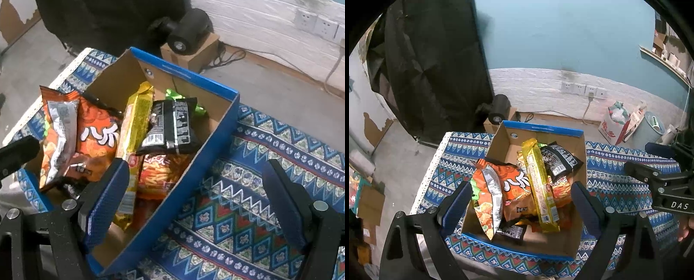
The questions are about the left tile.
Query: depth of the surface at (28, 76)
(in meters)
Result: 1.339 meters
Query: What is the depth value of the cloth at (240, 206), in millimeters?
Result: 305 millimeters
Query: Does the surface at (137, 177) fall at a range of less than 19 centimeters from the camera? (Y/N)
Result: N
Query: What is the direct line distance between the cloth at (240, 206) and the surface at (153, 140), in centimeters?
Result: 16.5 centimeters
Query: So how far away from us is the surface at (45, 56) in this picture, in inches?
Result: 54.9 inches
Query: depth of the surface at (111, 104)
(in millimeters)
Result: 407 millimeters
